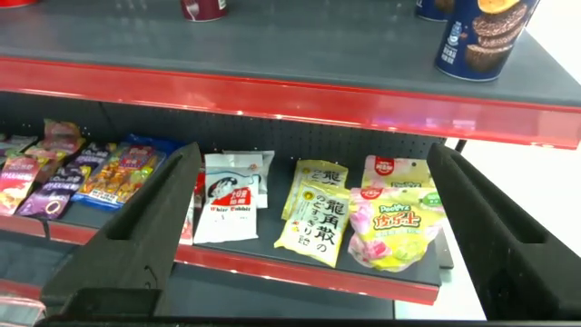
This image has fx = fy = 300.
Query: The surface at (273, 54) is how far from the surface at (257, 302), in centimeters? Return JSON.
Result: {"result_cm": 79.4}
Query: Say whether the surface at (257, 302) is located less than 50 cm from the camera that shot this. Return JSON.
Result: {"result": false}
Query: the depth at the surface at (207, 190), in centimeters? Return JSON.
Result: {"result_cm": 67.3}
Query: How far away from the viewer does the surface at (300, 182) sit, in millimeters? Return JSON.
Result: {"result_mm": 711}
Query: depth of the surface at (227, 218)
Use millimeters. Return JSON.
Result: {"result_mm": 641}
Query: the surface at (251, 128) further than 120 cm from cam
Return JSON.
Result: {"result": false}
